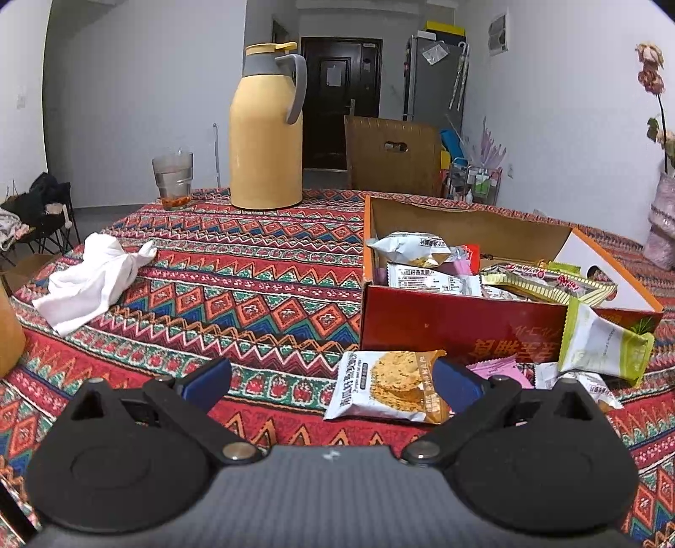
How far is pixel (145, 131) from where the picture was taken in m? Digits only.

2.38

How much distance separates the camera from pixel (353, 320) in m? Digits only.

0.28

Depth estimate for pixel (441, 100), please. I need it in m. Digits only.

2.50

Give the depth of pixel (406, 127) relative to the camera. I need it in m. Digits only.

1.09

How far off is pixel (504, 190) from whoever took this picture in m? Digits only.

1.77

